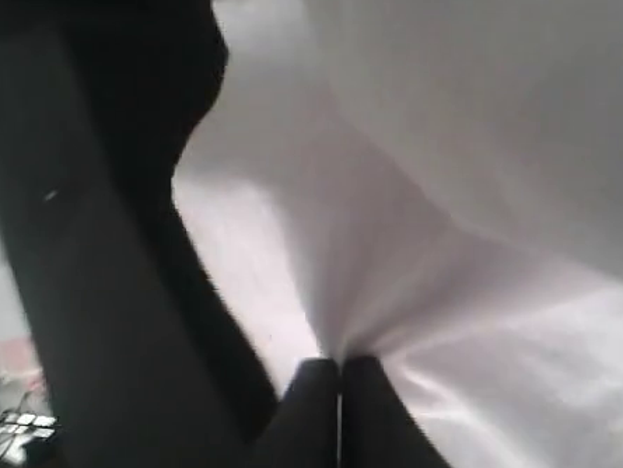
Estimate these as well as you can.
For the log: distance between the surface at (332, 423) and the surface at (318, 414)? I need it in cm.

0.2 cm

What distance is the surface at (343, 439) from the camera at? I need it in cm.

9.9 cm

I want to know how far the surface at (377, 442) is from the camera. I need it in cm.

8.8 cm

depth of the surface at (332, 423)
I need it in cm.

9.5 cm

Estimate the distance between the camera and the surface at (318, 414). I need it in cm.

9.5 cm

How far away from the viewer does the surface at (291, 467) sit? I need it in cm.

8.2 cm

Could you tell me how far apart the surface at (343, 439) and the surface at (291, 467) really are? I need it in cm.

1.8 cm

